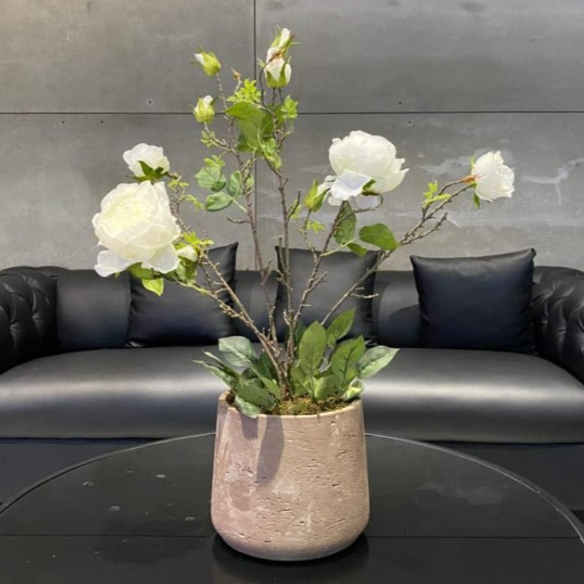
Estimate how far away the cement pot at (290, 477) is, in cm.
99.3
